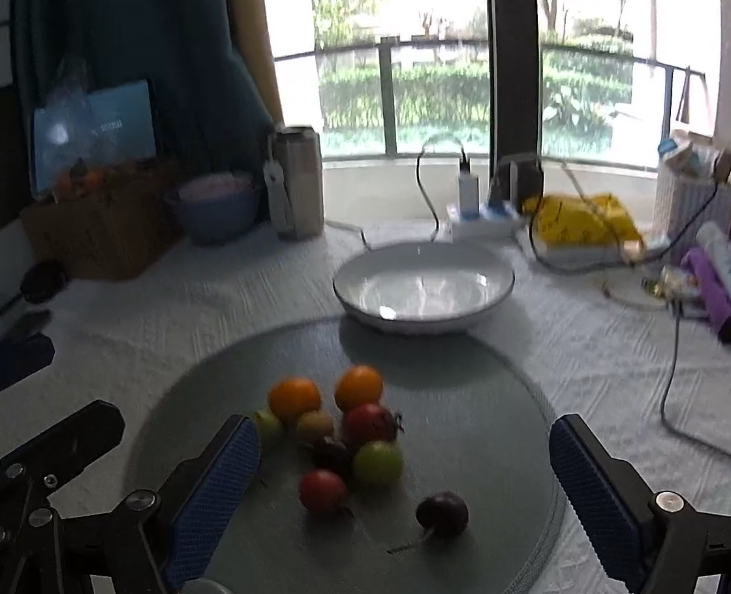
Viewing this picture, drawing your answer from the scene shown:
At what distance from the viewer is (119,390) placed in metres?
0.327

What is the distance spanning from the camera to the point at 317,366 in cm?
33.6

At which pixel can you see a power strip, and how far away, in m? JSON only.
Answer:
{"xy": [482, 222], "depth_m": 0.519}

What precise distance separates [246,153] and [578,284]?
508 mm

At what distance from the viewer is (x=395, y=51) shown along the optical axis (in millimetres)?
1752

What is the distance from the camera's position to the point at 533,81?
503 millimetres

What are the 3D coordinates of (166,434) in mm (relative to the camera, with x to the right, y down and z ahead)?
(-160, 107, 277)

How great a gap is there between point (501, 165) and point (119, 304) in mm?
554

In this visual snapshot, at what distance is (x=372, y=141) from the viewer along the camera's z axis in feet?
6.693

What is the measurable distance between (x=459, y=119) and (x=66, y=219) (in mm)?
1867

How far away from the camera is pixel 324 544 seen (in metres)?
0.196

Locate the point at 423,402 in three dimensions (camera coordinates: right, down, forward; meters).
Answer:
(0.042, 0.078, 0.286)

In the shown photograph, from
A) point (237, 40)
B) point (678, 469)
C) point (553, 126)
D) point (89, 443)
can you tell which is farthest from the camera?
point (553, 126)

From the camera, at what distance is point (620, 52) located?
1.508 m

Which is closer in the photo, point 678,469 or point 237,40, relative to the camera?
point 678,469

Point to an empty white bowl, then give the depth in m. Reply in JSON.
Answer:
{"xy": [424, 287], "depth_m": 0.420}

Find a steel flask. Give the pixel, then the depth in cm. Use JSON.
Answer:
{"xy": [297, 183], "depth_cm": 53.3}

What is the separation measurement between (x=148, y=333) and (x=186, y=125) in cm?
43.7

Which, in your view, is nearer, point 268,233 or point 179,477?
point 179,477

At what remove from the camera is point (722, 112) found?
1.281 m

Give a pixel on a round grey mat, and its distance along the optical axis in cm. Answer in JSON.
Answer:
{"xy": [475, 584], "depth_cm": 16.3}
